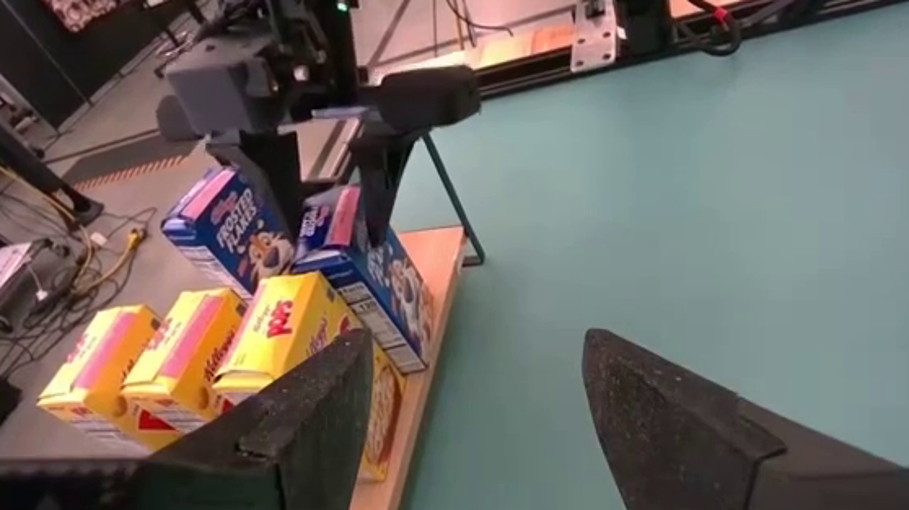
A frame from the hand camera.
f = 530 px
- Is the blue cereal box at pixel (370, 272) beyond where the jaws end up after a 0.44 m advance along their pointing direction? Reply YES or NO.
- NO
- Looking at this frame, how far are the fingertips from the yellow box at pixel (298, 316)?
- 179 mm
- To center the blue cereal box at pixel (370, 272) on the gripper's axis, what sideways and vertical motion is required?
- 47 mm left, then 60 mm down
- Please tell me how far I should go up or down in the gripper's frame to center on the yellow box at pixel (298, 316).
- 65 mm down
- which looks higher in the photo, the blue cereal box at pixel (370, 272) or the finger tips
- the blue cereal box at pixel (370, 272)
